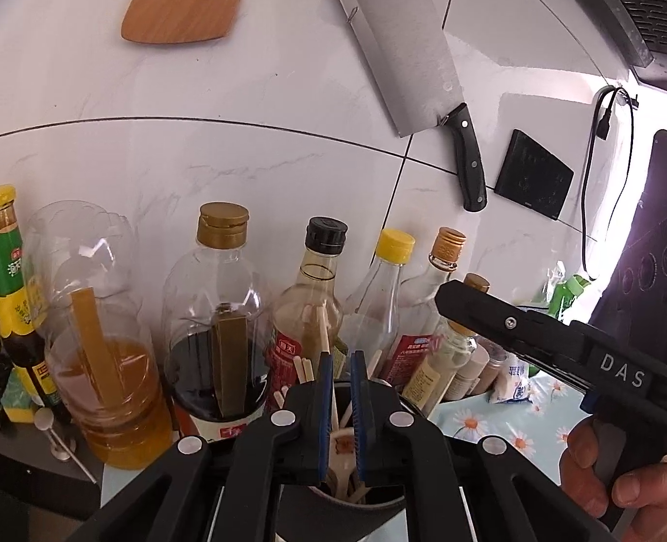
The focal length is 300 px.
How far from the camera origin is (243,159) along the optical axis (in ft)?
0.763

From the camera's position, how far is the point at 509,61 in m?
0.238

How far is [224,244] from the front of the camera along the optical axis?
0.184 m

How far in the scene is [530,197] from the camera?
1.116 feet

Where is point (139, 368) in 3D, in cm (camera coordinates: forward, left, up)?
(20.4, 16.4, -7.9)

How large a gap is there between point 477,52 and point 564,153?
22.5cm

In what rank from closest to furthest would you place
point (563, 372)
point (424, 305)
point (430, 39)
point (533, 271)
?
point (563, 372) < point (430, 39) < point (424, 305) < point (533, 271)

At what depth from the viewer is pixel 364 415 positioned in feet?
0.259

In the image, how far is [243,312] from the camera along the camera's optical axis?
0.635 ft

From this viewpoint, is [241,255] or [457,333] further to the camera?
[457,333]

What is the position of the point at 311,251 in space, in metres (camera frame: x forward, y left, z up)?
(0.236, 0.018, 0.015)

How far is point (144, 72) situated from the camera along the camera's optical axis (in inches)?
6.51

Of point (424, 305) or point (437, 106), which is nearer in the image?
point (437, 106)

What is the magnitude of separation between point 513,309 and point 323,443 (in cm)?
9.7

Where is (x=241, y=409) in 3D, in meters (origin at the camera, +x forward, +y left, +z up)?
(0.221, 0.077, -0.114)

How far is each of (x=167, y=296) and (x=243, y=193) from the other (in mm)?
109

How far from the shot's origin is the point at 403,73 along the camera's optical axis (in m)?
0.219

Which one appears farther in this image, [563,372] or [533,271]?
[533,271]

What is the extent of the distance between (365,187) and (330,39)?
14.5 cm

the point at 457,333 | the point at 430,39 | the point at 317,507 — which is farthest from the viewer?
the point at 457,333

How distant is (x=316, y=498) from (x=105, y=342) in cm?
17.1

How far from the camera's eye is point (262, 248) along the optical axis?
0.908 feet

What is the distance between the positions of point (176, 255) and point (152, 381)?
11.7cm
